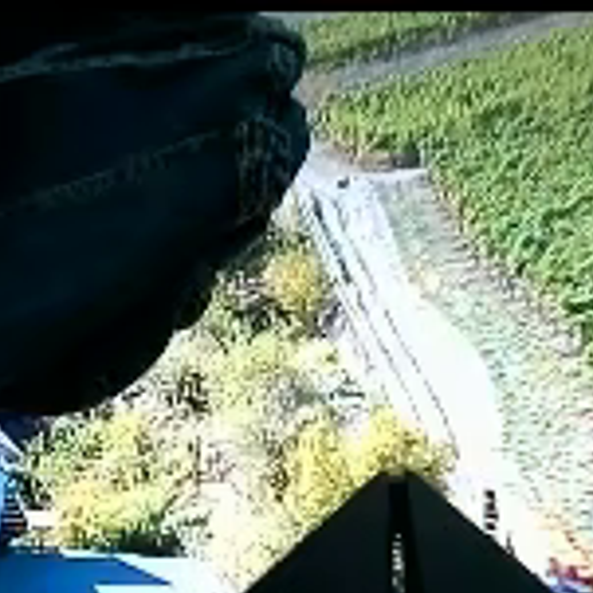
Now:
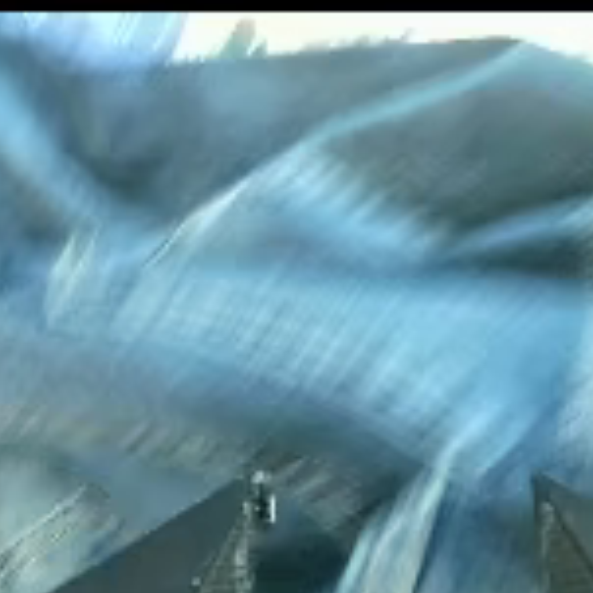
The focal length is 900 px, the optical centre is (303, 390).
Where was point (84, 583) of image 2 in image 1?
on the gripper
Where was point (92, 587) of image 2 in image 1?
on the gripper
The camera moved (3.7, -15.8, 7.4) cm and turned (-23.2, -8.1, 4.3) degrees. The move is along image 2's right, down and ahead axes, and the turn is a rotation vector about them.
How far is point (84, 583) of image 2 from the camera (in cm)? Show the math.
Match in image 1: it moves with the camera, so can't triangulate
Depth by eye ≈ 11.8 cm
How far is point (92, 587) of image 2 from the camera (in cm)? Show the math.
Match in image 1: it moves with the camera, so can't triangulate
Depth by eye ≈ 11.6 cm
